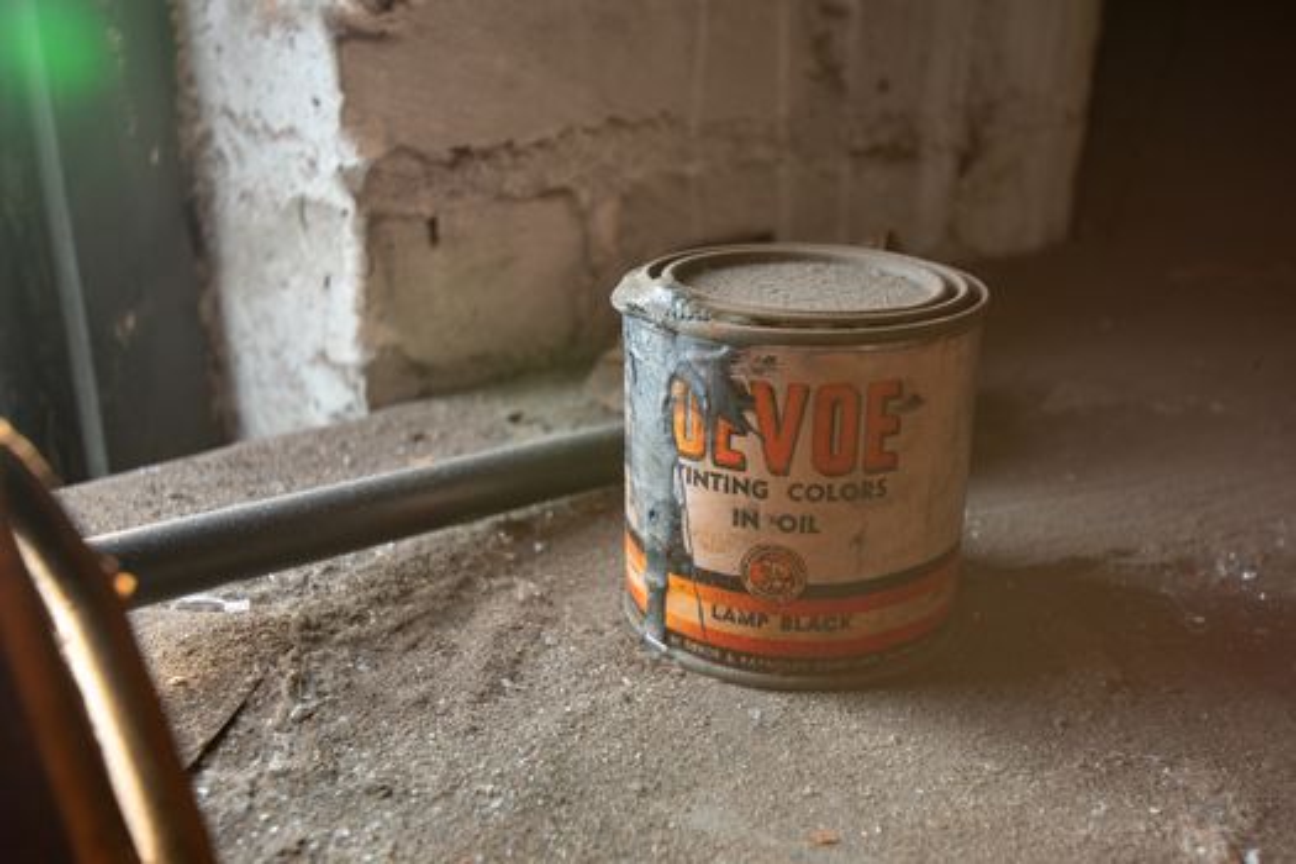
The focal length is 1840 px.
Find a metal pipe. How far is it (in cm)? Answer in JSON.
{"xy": [356, 512], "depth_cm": 47.4}
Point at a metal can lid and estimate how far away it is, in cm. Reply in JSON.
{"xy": [801, 290], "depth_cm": 44.5}
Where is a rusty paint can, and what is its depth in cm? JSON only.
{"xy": [796, 457], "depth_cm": 42.4}
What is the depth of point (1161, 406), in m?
0.630
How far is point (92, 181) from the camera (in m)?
0.627
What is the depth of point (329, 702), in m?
0.433
